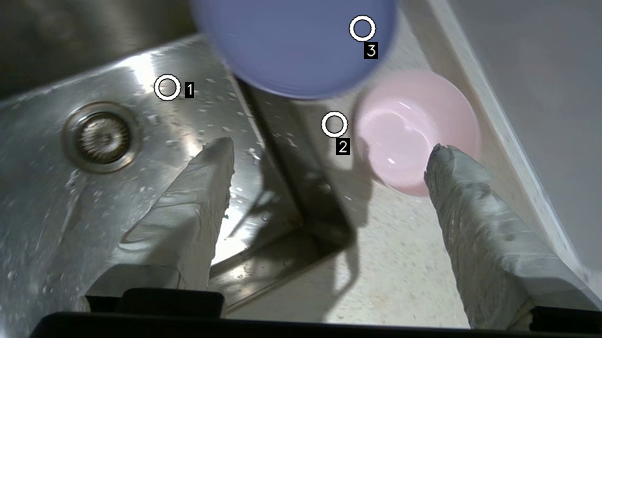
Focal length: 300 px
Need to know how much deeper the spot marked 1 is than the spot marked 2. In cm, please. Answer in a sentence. The spot marked 1 is more remote from the camera than the spot marked 2 by 19.6 cm.
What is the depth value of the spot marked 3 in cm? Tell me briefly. The camera depth at the spot marked 3 is 31.0 cm.
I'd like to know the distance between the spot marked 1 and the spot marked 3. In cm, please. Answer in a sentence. The straight-line distance between the spot marked 1 and the spot marked 3 is 36.0 cm.
